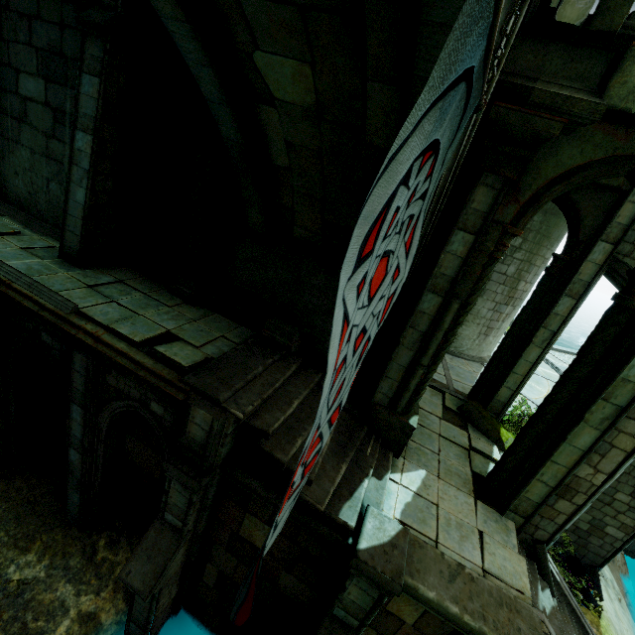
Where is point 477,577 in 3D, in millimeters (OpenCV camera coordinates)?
(2608, 4239, 5168)

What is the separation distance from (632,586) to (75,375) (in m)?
20.9

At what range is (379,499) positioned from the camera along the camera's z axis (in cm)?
580

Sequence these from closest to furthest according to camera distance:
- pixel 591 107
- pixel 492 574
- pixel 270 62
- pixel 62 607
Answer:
1. pixel 270 62
2. pixel 591 107
3. pixel 492 574
4. pixel 62 607

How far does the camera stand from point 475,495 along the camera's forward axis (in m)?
6.92

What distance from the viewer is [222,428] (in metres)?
5.25

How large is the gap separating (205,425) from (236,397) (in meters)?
0.66

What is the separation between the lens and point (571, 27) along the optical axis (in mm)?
4324

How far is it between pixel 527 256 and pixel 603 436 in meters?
9.27

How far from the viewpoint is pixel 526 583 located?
5.36 meters

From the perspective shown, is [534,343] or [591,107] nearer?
[591,107]

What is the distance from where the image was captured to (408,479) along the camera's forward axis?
6.61m

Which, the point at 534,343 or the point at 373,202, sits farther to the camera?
the point at 534,343

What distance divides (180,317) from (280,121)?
15.4ft

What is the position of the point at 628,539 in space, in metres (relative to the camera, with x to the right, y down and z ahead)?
(9.39, 6.70, 9.59)

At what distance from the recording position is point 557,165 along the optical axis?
16.2 ft

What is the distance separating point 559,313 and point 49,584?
13.9 m

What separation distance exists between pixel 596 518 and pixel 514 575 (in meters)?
7.03

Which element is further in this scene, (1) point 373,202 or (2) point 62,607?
(2) point 62,607

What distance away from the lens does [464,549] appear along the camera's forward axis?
5.59m

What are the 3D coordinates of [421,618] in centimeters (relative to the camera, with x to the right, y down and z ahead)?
(175, 508, 535)

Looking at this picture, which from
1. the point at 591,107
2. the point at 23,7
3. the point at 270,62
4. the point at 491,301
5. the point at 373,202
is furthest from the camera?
the point at 491,301

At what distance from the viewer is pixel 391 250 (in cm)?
218
